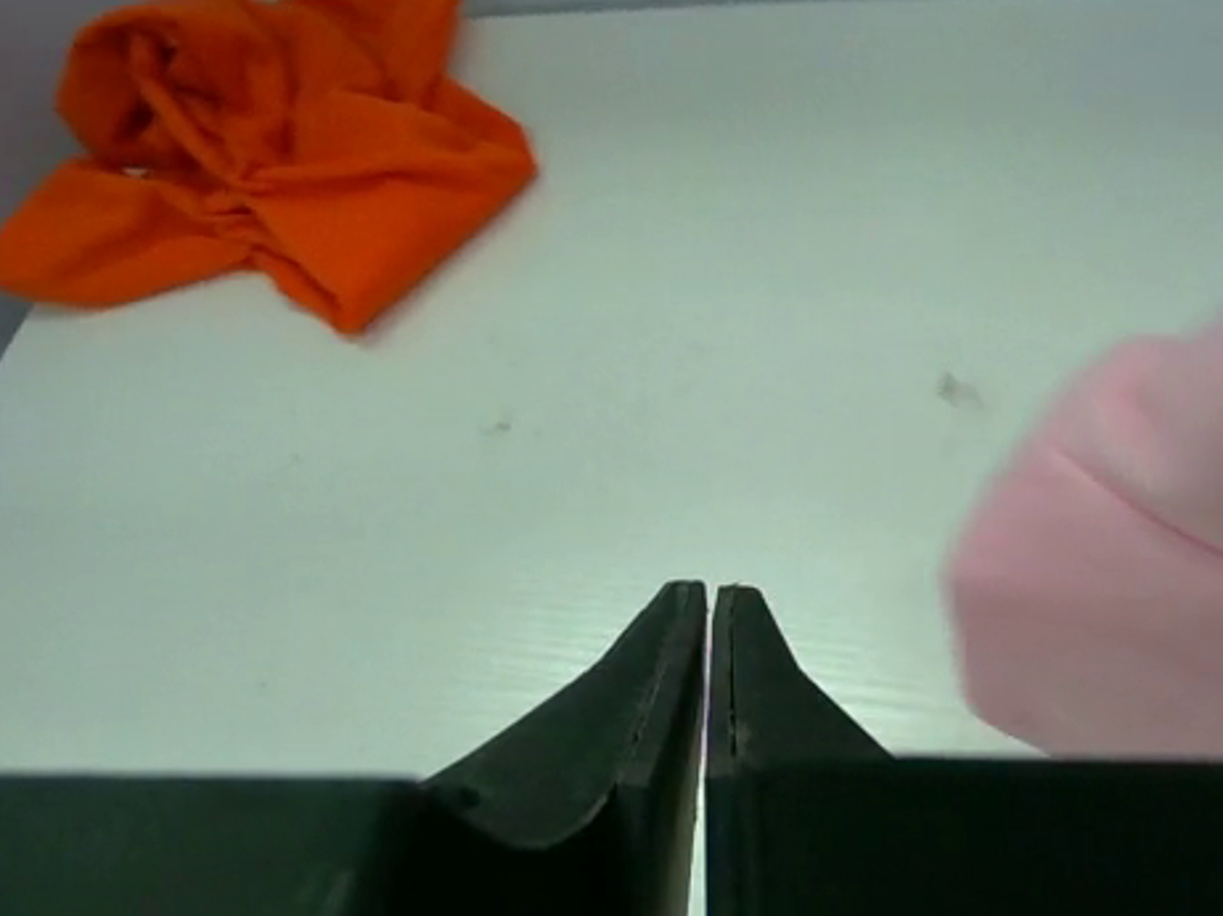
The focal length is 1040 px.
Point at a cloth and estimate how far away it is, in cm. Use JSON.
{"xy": [292, 138], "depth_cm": 51.2}
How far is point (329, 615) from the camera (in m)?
0.413
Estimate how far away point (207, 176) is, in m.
0.513
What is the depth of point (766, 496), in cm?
41.1
